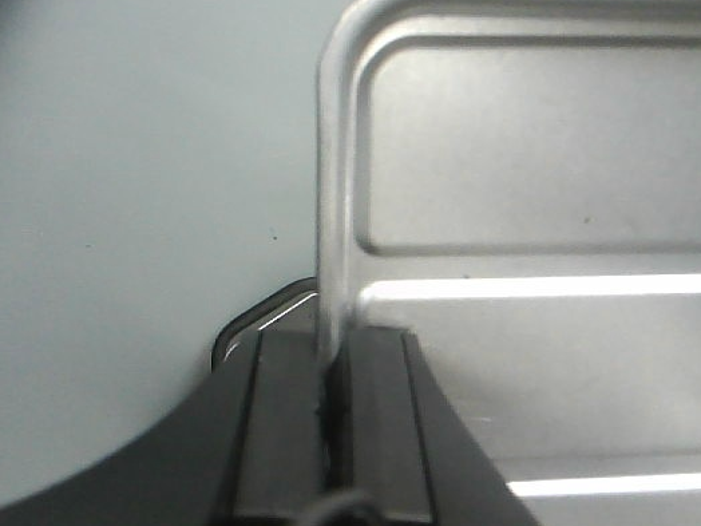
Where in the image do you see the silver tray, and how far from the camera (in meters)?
(546, 145), 0.129 meters

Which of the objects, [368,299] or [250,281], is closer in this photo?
[368,299]

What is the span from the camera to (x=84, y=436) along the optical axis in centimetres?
98.4

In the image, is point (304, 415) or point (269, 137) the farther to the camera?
point (269, 137)

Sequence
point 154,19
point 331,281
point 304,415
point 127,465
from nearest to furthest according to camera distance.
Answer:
point 127,465 < point 304,415 < point 331,281 < point 154,19

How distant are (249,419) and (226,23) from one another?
838 mm

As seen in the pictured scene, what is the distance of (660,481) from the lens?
0.147m

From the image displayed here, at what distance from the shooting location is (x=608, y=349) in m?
0.139

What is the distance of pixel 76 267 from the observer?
0.945 m

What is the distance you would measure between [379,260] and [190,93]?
2.623 ft

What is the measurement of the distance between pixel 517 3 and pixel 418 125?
1.11 inches

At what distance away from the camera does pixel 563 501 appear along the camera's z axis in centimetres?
14.6

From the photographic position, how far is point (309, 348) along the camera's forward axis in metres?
0.112

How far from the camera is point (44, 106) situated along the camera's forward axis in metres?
0.882

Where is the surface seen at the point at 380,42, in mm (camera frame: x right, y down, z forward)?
(6, -41, 121)

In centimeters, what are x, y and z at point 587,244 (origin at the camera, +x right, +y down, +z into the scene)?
(4.7, -0.4, 13.4)

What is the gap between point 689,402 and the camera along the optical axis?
0.476 ft

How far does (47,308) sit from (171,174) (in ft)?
0.890
